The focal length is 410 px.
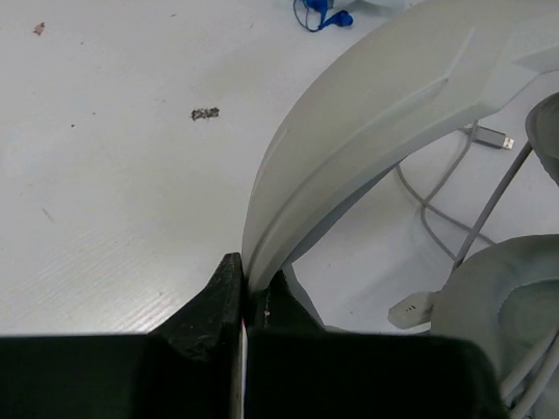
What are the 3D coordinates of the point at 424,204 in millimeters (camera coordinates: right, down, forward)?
(151, -5, 429)

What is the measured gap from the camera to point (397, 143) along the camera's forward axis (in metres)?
0.083

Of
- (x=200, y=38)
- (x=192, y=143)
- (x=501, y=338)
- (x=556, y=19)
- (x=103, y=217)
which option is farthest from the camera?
(x=200, y=38)

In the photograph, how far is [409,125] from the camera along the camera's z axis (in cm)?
8.3

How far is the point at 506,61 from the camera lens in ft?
0.261

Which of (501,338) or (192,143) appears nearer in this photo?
(501,338)

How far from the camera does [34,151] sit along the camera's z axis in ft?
1.223

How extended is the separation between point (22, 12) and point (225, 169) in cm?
25.6

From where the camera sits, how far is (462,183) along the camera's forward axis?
0.446m

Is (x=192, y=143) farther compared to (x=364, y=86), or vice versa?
(x=192, y=143)

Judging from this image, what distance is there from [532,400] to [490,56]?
0.458 ft

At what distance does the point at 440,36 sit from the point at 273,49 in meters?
0.382

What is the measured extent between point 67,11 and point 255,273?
0.426m

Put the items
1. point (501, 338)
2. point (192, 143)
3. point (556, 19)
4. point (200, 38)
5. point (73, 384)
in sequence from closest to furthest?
point (73, 384)
point (556, 19)
point (501, 338)
point (192, 143)
point (200, 38)

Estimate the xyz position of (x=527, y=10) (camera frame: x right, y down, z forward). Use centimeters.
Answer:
(4.9, -4.0, 8.3)

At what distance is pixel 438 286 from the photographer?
412 millimetres

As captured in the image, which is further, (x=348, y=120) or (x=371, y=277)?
(x=371, y=277)

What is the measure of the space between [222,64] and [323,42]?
117 mm

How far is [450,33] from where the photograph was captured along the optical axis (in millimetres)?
88

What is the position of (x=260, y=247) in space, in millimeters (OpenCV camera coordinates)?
(-5, 10, 107)

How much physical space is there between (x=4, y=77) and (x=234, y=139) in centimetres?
22.5

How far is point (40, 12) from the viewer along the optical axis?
0.407 m

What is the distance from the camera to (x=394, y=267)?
1.338 feet
